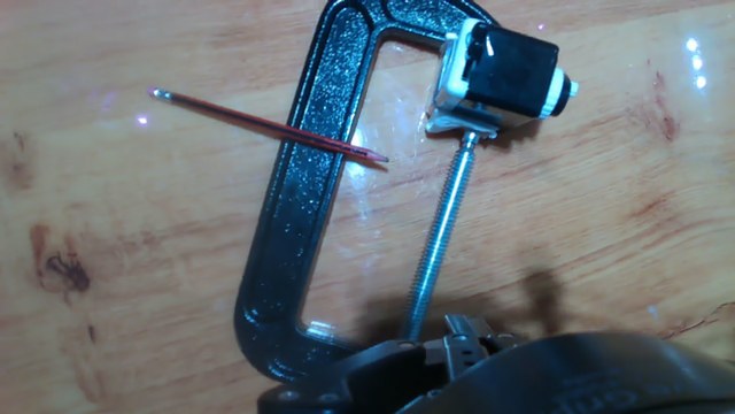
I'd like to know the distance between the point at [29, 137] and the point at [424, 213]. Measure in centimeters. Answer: 29 cm.
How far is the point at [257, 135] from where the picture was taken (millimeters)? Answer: 374 mm.
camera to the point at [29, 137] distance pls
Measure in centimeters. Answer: 37 cm.
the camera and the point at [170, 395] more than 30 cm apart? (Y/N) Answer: Y.
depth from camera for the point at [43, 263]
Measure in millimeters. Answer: 371 mm.
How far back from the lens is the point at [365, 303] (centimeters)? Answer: 38 cm.
